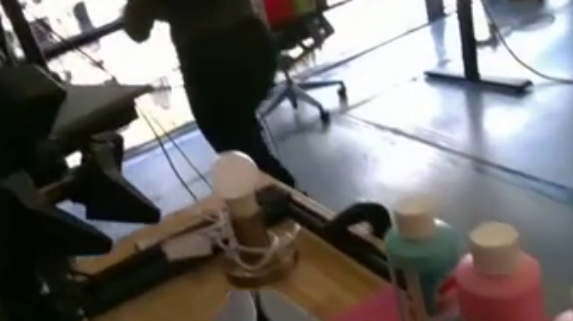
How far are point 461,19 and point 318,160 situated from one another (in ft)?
3.521

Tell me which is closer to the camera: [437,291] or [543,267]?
[437,291]

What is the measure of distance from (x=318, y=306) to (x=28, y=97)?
36.8 centimetres

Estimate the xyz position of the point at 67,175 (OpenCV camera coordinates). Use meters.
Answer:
(-0.166, 0.011, 0.400)

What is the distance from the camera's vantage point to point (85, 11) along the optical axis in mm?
3427

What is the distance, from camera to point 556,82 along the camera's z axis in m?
3.060

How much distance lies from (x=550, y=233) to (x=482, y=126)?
959mm

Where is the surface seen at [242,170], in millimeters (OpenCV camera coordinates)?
(-52, 13, 628)

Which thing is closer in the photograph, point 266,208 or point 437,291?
point 437,291

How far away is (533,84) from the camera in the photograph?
309.8 cm

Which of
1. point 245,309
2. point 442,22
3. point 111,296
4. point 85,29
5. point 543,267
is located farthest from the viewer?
point 442,22

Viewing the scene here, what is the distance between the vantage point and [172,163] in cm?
326.6

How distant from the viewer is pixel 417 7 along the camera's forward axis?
167.06 inches

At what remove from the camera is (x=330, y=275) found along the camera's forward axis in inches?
24.68

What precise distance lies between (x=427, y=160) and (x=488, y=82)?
876 millimetres

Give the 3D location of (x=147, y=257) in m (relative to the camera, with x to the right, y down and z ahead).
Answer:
(-0.193, 0.133, 0.735)

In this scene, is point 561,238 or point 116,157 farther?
point 561,238

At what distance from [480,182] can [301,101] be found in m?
1.515

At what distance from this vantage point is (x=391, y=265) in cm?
41.6

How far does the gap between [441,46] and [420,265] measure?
375.1 cm

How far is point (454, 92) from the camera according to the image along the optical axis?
3.291 m

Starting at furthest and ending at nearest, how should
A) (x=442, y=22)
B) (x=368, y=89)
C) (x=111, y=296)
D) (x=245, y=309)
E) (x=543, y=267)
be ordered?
(x=442, y=22) > (x=368, y=89) > (x=543, y=267) > (x=111, y=296) > (x=245, y=309)

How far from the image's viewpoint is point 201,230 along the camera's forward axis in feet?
2.406
